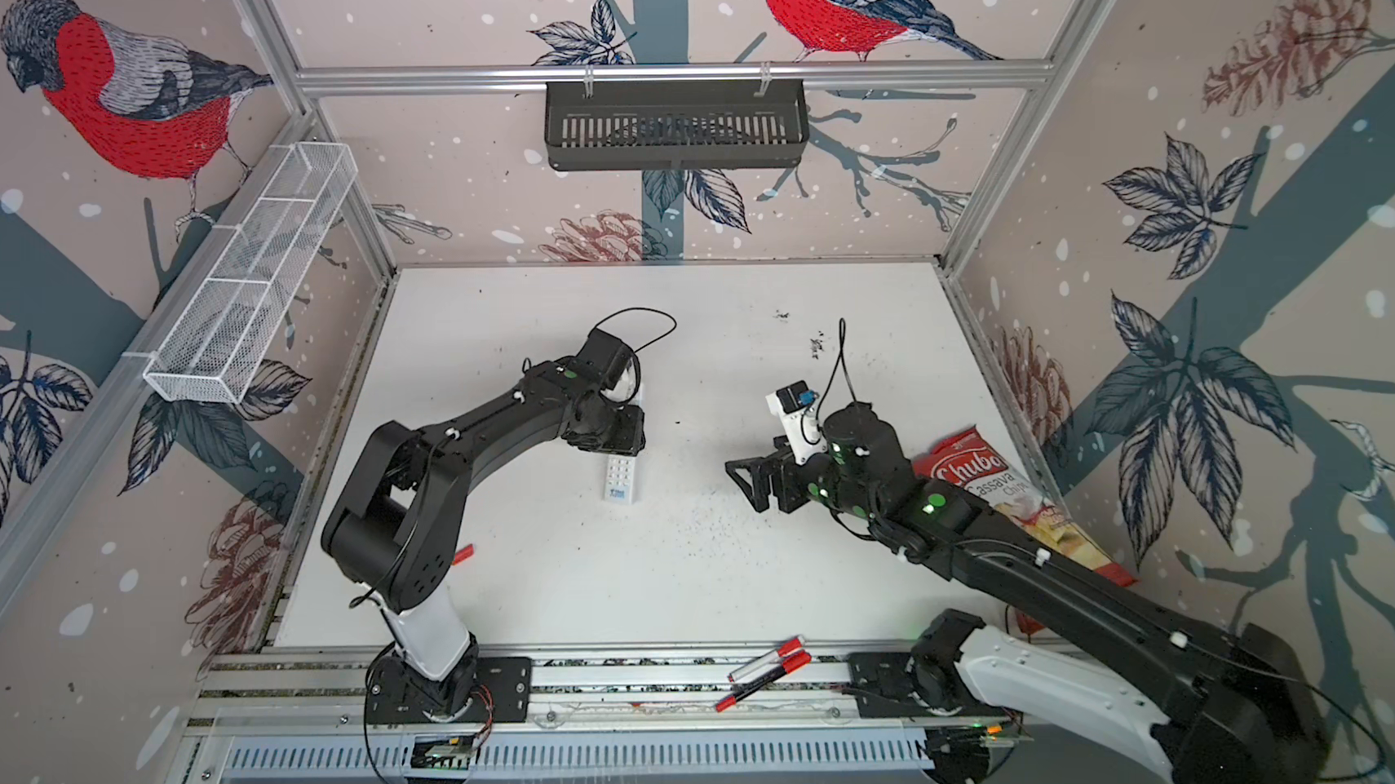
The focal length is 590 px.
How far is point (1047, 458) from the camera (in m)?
0.995
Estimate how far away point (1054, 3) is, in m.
0.887
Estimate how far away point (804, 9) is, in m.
0.915
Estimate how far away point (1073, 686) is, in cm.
53.3
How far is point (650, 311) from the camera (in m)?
0.787
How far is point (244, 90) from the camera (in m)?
0.881
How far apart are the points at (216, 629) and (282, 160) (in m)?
0.666
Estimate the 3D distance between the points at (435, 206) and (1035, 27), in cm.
108.4
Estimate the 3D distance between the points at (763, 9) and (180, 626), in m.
1.165
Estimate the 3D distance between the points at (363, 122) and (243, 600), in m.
0.778
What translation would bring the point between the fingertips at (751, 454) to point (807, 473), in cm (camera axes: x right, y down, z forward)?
4.4, -0.2, -10.8
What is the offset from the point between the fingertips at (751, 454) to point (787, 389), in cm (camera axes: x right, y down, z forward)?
2.4, -10.0, -9.9
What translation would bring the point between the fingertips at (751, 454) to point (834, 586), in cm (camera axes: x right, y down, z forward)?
12.1, 19.3, 2.7
